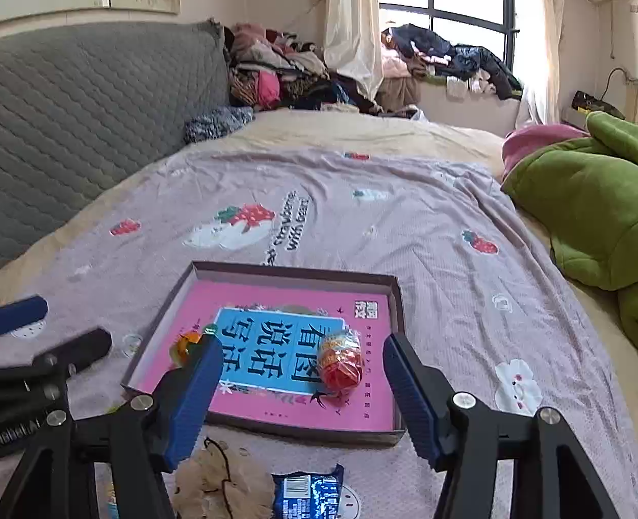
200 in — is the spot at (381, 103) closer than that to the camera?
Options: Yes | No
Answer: Yes
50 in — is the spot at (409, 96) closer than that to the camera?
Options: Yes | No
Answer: No
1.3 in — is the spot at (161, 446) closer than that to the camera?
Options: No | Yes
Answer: No
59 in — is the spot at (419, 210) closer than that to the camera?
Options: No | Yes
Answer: Yes
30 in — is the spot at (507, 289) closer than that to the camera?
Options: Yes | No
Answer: Yes
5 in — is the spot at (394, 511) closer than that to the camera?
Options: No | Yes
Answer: No
